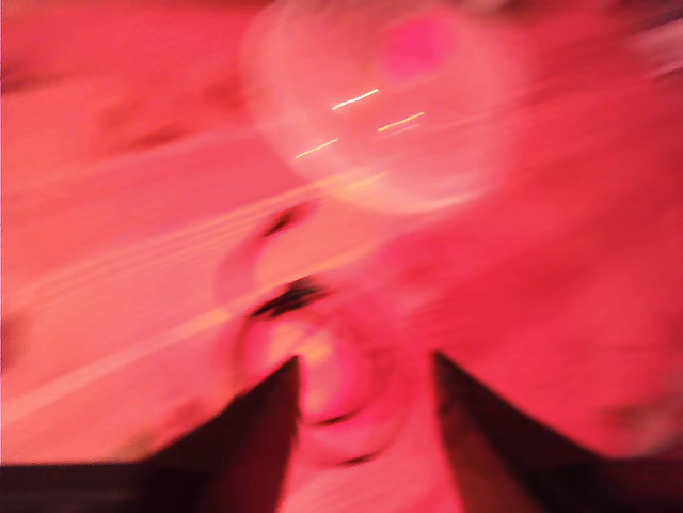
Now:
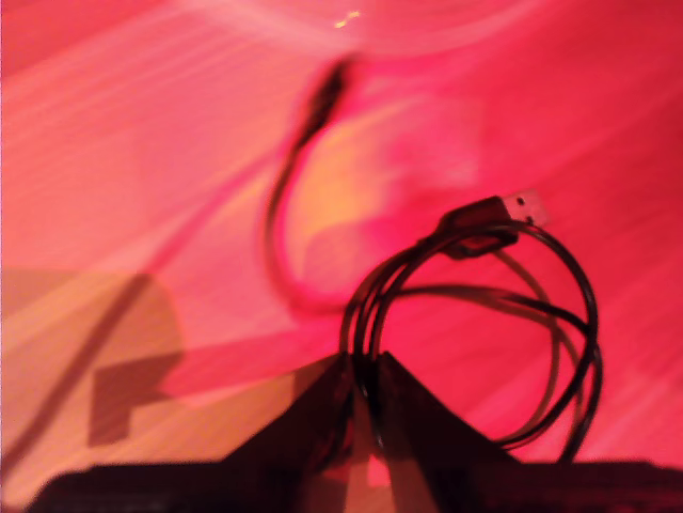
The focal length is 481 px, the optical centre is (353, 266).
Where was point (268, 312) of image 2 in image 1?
[403, 306]
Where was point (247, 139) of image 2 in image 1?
[399, 226]
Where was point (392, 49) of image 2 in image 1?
[463, 199]
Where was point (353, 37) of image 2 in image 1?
[448, 191]
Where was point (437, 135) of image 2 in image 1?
[481, 239]
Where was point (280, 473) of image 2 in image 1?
on the gripper
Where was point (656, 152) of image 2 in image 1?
[587, 265]
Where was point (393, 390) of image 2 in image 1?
on the gripper
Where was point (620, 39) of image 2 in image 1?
[565, 210]
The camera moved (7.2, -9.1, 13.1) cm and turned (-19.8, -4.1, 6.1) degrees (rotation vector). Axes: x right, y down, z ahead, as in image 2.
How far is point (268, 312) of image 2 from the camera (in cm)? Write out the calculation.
Same point in image 1: (403, 306)
Lens distortion: small
Corrected for the turn = (403, 306) rotated by (19.8, 4.1, -6.1) degrees = (436, 129)
Disparity in y = 129 − 312 = -183 px
Pixels from centre = 129 − 266 = -137 px
Depth = (focal length × move down − pixels from centre × move ahead) / disparity = (481 × (-9.1) − (-137) × 13.1) / (-183) = (-4377.1 − (-1794.7)) / (-183) = -2582.4 / (-183) = 14.1 cm
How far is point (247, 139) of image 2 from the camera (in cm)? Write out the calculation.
Same point in image 1: (399, 226)
Lens distortion: small
Corrected for the turn = (399, 226) rotated by (19.8, 4.1, -6.1) degrees = (426, 38)
Disparity in x = 426 − 247 = 179 px
Pixels from centre = 426 − 353 = 73 px
Depth = (focal length × move right − pixels from centre × move ahead) / disparity = (481 × 7.2 − 73 × 13.1) / 179 = (3463.2 − 956.3) / 179 = 2506.9 / 179 = 14.0 cm
